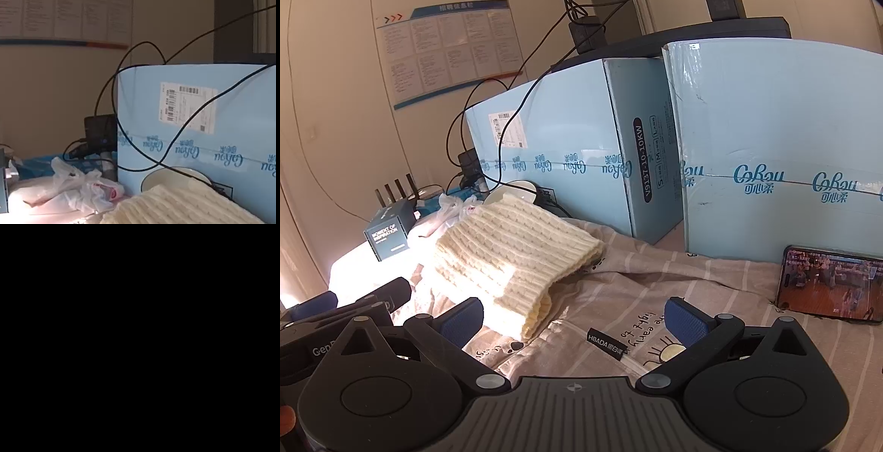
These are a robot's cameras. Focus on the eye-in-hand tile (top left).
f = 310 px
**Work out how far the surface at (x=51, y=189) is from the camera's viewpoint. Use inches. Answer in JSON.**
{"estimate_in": 22.6}

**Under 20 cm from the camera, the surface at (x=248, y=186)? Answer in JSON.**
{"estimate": false}

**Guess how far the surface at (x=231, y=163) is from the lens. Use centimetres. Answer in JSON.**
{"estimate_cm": 45.7}

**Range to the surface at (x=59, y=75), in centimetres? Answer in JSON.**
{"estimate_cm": 203.6}

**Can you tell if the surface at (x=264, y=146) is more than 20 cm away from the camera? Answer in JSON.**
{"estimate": true}

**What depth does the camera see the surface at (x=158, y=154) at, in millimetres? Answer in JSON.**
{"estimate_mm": 578}

